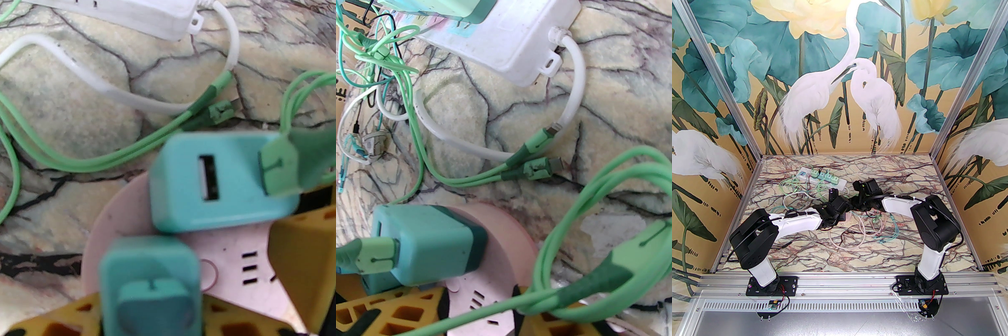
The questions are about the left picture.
> Find which of the pink round socket at (243, 283) and the teal charger plug at (150, 292) lies farther from the camera.
The pink round socket.
> How far into the scene is the spot at (107, 323), counting from the camera?
6.1 cm.
> So how far is the teal charger plug at (150, 292) from the spot at (290, 79)?
16.9 cm.
> How far from the camera would you say the spot at (130, 19) is?
14.6 cm.
> Tell me the distance from the viewpoint to the spot at (290, 79).
17.3 cm.
